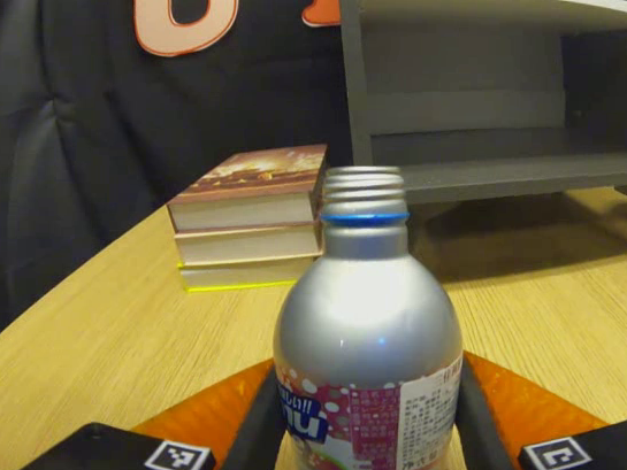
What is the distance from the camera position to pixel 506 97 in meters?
0.501

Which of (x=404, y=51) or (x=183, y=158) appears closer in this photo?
(x=404, y=51)

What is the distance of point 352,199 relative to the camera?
0.329 feet

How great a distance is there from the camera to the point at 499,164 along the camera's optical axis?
1.130 ft

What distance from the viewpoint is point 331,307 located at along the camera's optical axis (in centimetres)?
10.0

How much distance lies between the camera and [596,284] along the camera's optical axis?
12.49 inches

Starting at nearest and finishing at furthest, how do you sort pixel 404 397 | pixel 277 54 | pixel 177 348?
pixel 404 397 → pixel 177 348 → pixel 277 54

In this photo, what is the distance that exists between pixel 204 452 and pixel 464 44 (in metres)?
0.614

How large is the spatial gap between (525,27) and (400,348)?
0.556 metres

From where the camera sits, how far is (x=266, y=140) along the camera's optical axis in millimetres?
788

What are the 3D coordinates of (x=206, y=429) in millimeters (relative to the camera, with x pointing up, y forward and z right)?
(-68, 96, -35)

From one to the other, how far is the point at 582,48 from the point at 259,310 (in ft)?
2.028

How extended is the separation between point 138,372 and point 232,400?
25.8 cm

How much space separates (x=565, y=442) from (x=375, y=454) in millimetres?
58

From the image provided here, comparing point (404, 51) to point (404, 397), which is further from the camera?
point (404, 51)

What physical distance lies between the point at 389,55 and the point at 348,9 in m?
0.285

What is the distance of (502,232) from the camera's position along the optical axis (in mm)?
470

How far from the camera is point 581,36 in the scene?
37.5 centimetres

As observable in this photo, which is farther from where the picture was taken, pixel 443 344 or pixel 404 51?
pixel 404 51

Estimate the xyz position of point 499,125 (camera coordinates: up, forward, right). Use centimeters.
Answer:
(19.9, 52.6, 29.9)

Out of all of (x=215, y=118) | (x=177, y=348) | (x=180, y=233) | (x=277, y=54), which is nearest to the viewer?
(x=177, y=348)

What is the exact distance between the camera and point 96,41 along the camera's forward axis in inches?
28.49

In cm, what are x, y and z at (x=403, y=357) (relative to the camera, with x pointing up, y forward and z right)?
(-3.7, 9.1, 2.2)
